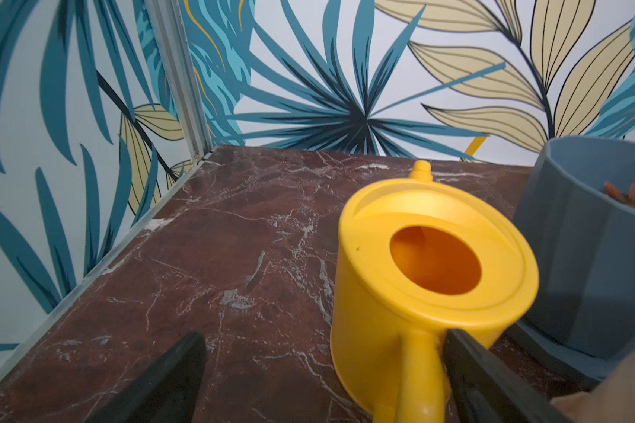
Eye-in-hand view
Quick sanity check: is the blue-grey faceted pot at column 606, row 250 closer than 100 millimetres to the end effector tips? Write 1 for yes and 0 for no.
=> 0
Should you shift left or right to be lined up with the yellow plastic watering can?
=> right
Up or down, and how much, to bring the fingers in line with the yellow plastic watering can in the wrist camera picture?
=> 15 millimetres up
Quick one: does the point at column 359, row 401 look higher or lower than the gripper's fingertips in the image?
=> lower
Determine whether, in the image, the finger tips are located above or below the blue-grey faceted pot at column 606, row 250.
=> below
